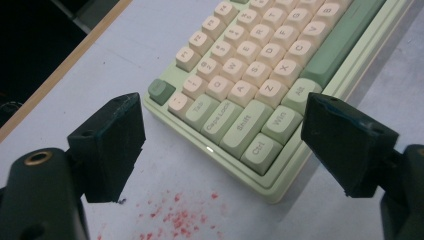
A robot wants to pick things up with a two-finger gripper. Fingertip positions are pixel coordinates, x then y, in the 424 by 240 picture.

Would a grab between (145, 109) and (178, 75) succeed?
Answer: Yes

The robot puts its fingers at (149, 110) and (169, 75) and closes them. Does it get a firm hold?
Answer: Yes

